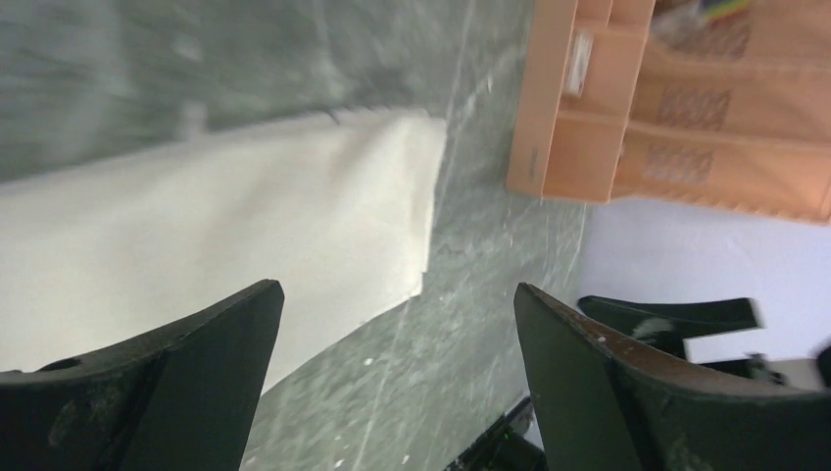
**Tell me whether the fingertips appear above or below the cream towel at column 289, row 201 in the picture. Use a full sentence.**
In the picture, the fingertips are below the cream towel at column 289, row 201.

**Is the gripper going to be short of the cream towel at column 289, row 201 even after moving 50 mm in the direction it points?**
Yes

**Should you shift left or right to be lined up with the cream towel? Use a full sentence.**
Measured against the claw, the cream towel lies left.

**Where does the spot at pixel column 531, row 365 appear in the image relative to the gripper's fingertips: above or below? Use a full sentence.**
In the image, the spot at pixel column 531, row 365 is below the gripper's fingertips.

